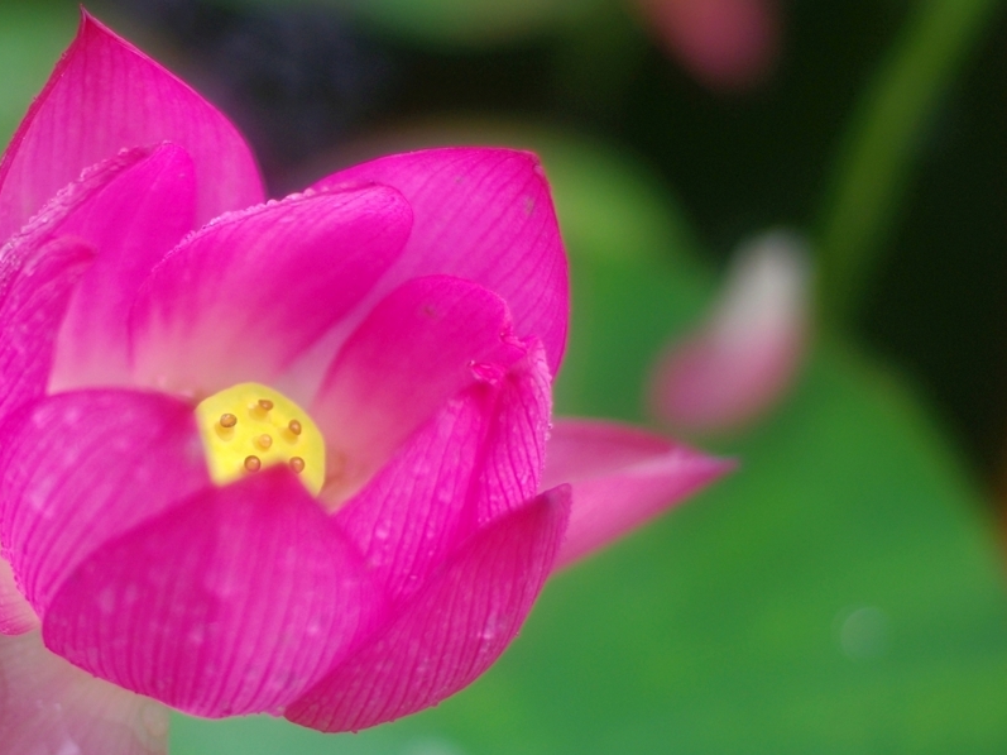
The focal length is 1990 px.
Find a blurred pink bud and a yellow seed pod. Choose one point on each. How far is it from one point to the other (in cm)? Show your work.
Blurred pink bud: at (739, 342), depth ≈ 45.0 cm
Yellow seed pod: at (259, 435), depth ≈ 31.9 cm
Gap in the image plane ≈ 10.0 cm
Depth gap = 45.0 - 31.9 = 13.1 cm
Straight-line distance = sqrt(gap in the image plane^2 + depth gap^2) = sqrt(10.0^2 + 13.1^2) = 16.5 cm
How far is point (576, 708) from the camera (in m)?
0.415
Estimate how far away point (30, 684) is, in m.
0.281
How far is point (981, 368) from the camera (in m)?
0.581
